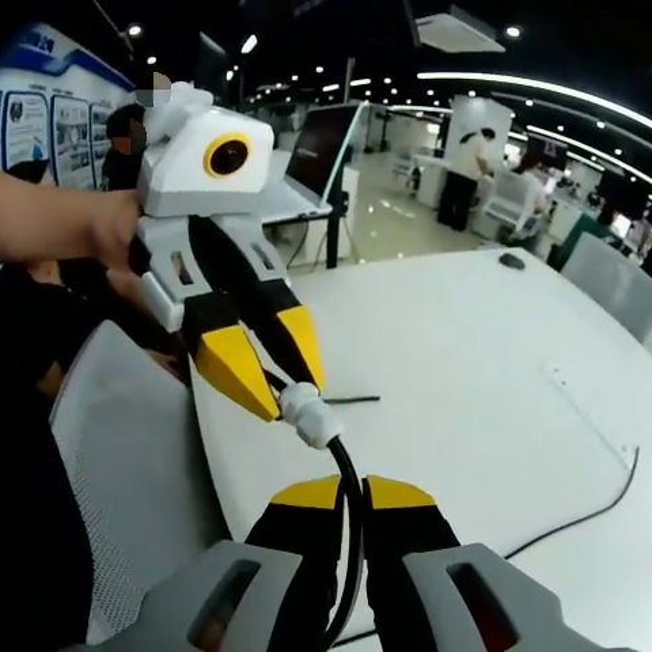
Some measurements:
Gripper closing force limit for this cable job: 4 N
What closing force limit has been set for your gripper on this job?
4 N
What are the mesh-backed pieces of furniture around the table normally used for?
Sitting on
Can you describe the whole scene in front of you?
Two grippers with yellow and black fingers are working with a black cable and a white plastic fitting above a white table. Someone's arm reaches in from the left to hold the far gripper. Behind them is a bright office-like room with chairs, desks, a screen, wall posters and a few people.
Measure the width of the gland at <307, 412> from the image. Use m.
Looks like 0.017 m.
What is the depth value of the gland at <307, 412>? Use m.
Around 0.114 m.
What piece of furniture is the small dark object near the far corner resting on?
The white table
